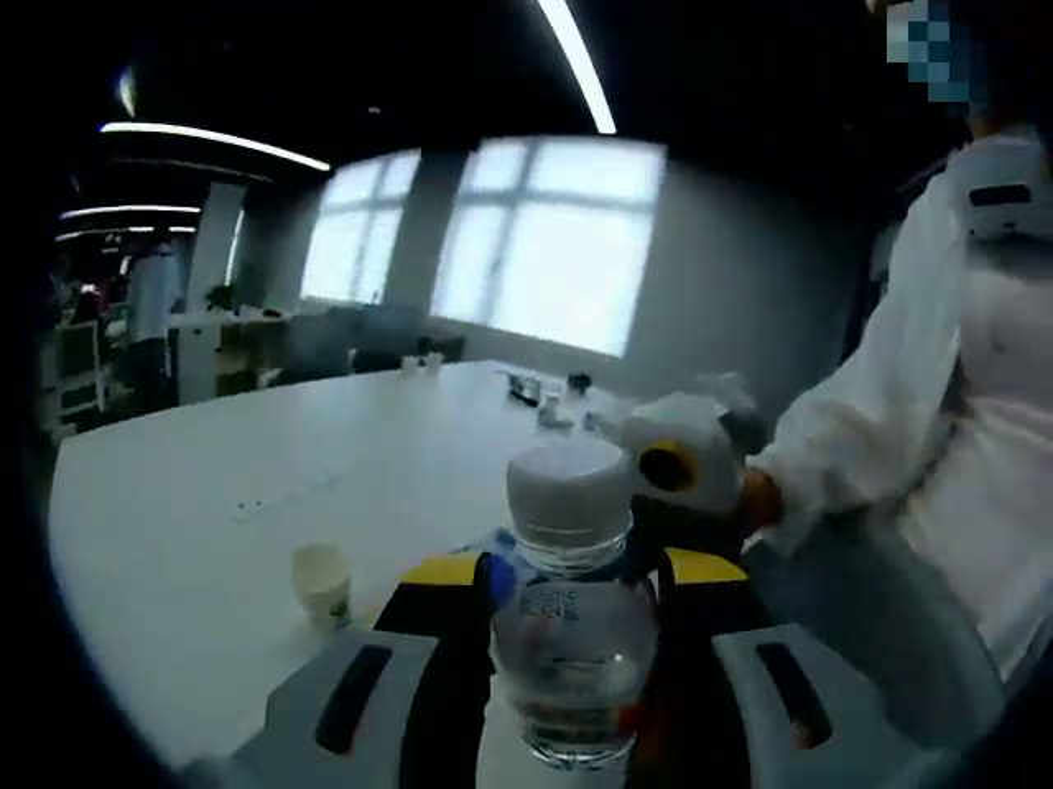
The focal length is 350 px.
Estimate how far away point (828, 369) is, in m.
1.979
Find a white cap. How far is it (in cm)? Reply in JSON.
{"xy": [568, 485], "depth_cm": 8.0}
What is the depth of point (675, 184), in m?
2.130
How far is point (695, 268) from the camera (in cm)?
220.5
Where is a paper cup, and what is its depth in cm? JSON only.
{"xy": [320, 566], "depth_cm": 25.7}
